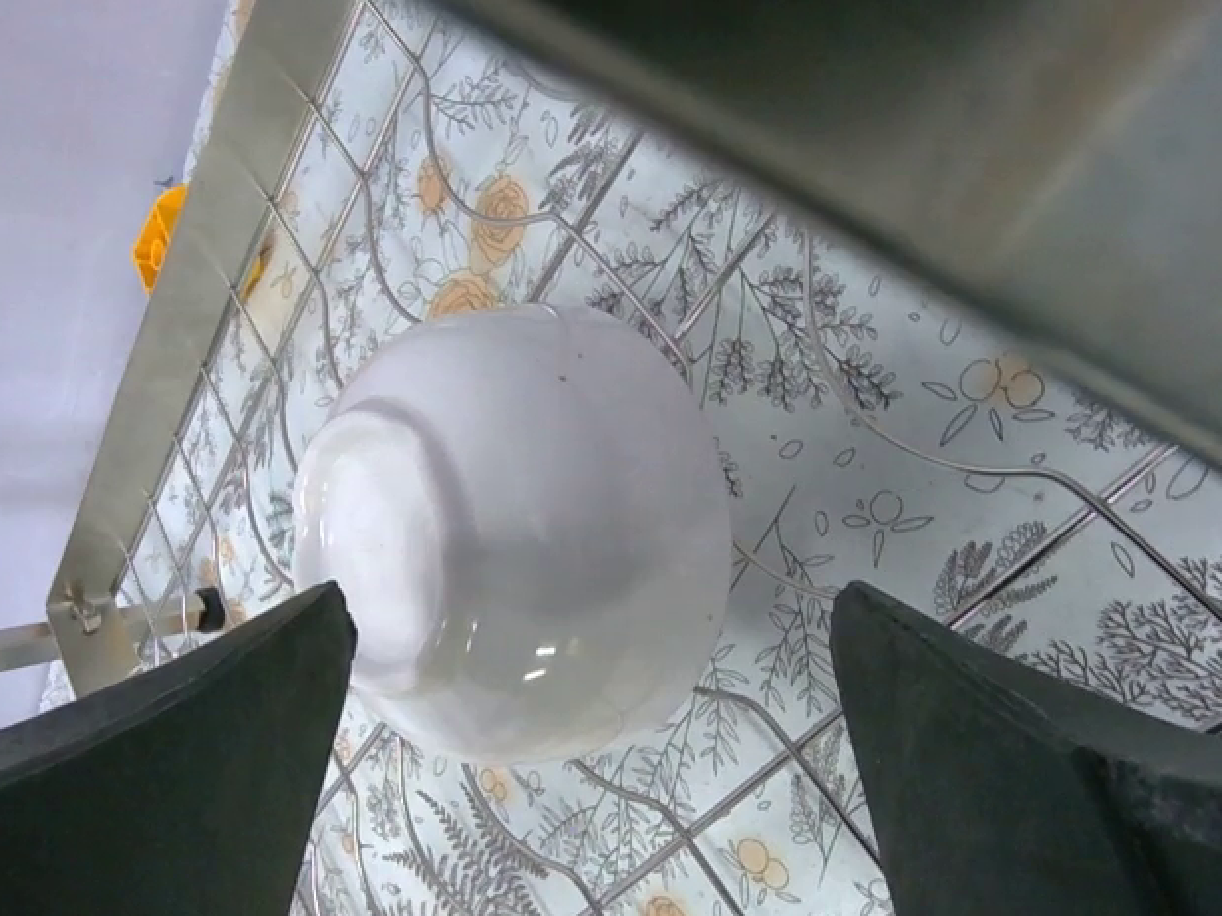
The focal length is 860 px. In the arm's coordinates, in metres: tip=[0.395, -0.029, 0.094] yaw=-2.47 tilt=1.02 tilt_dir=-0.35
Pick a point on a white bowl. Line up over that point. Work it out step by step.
White bowl: pixel (513, 525)
Where the gripper would land: (831, 540)
Error right in the image ≈ -0.018 m
Error up in the image ≈ 0.011 m
Image right, in the arm's axes = (cos(yaw), sin(yaw)) = (cos(-2.47), sin(-2.47)) = (-0.783, -0.622)
Image up, in the arm's axes = (-sin(yaw), cos(yaw)) = (0.622, -0.783)
Move = error right × image right + error up × image up = -0.018 × (-0.783, -0.622) + 0.011 × (0.622, -0.783) = (0.021, 0.003) m
Goal = tip + move = (0.395, -0.029) + (0.021, 0.003) = (0.416, -0.026) m
Length of the move = √(0.021² + 0.003²) = 0.021 m
Already lined up (within 0.02 m)? 0.021 ≥ 0.02, so no
